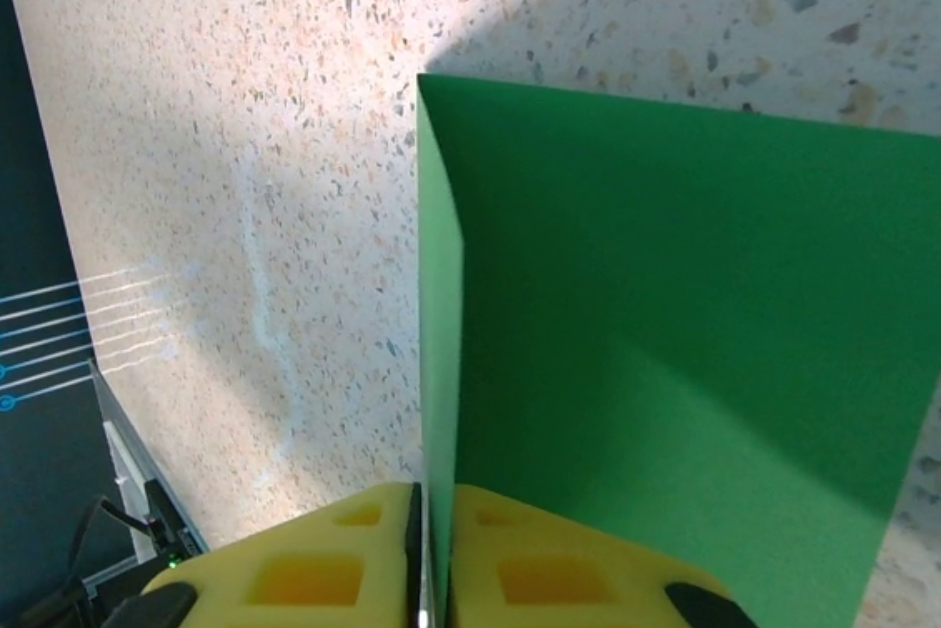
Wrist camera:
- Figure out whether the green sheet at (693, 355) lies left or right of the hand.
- Right.
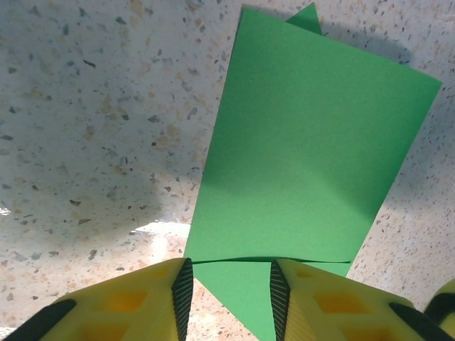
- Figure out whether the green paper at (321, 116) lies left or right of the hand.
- Right.
